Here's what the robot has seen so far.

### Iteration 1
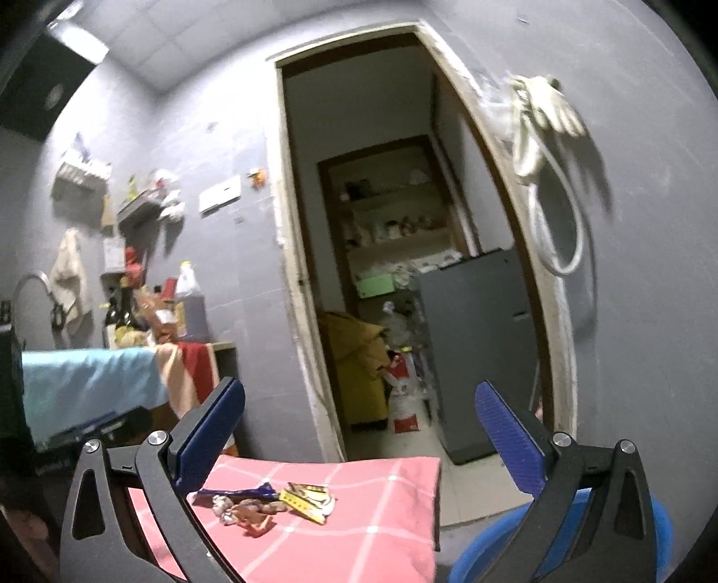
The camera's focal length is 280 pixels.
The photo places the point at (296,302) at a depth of 767 millimeters.

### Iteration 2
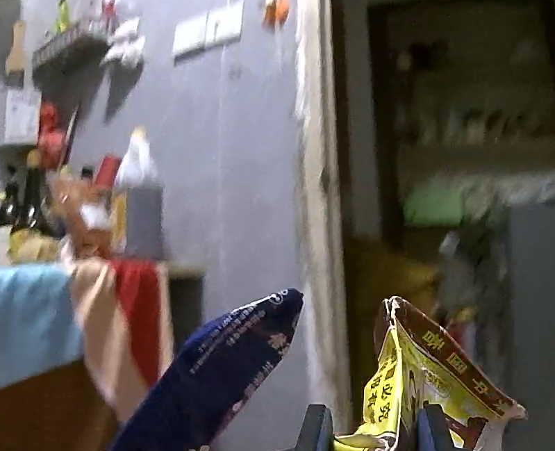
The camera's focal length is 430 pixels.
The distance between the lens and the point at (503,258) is 943 millimeters.
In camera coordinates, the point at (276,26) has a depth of 800 millimeters.
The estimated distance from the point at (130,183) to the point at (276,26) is 409 millimeters.

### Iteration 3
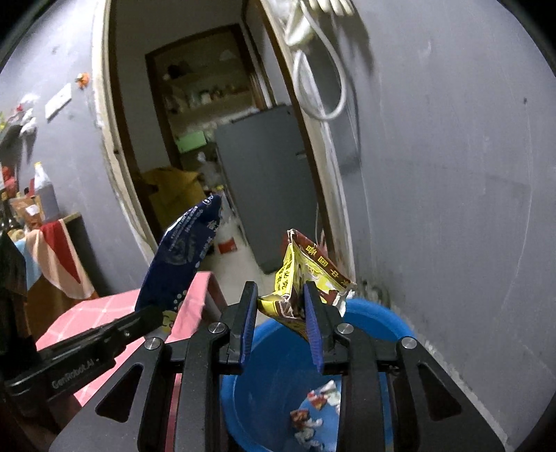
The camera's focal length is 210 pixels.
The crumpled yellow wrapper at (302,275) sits 129 millimeters from the camera.
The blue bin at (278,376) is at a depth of 336 millimeters.
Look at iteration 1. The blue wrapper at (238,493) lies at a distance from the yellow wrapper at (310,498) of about 101 millimeters.
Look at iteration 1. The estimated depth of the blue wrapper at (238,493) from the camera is 281 millimeters.
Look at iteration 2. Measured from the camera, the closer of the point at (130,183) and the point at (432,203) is the point at (130,183).
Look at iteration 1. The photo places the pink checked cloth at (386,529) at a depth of 200 millimeters.
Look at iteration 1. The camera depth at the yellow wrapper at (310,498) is 286 millimeters.
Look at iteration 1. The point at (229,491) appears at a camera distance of 281 millimeters.
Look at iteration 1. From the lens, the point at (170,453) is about 58 millimeters away.
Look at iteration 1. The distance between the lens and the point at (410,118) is 1744 millimeters.
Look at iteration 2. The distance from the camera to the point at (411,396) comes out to 110 millimeters.
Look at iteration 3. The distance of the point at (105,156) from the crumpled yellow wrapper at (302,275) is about 792 millimeters.
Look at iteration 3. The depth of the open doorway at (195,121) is 1636 millimeters.
